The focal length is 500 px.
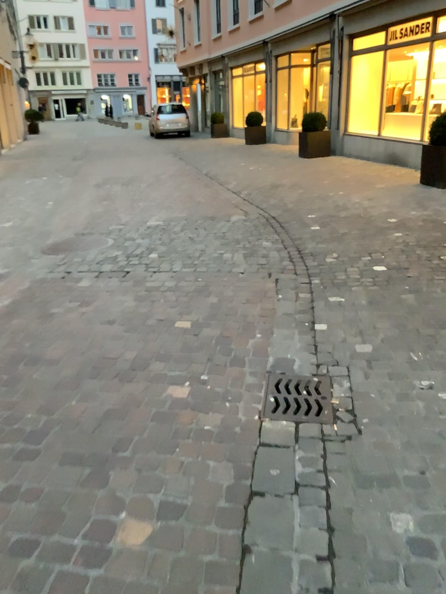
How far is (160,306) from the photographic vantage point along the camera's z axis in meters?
3.42

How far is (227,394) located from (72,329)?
1.22 m

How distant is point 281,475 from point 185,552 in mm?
481

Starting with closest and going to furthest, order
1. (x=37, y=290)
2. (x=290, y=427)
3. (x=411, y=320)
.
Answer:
1. (x=290, y=427)
2. (x=411, y=320)
3. (x=37, y=290)

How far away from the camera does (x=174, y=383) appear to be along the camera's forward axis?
2.49 meters

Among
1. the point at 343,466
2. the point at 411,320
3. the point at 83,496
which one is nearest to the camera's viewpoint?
the point at 83,496

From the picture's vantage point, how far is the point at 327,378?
2.53 meters

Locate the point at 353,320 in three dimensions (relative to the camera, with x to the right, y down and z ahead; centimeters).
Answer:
(84, 19, 316)

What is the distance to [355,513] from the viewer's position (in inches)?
65.6

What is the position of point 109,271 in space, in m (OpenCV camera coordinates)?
(-0.96, -0.16, 4.20)

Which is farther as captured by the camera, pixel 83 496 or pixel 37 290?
pixel 37 290

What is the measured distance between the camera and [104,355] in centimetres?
276

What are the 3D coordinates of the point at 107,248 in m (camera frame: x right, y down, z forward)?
(-1.13, -0.42, 4.87)

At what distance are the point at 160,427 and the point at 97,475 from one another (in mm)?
365

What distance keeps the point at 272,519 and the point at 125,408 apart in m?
0.90

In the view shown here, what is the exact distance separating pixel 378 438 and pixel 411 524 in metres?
0.46

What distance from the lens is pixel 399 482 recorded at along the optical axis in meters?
1.78

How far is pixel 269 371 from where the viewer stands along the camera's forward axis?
261 cm

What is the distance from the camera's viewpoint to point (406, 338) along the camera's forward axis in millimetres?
2877

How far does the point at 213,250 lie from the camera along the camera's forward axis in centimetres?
473

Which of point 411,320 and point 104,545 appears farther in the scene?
point 411,320

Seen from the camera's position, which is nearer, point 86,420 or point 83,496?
point 83,496

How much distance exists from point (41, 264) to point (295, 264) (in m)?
2.28
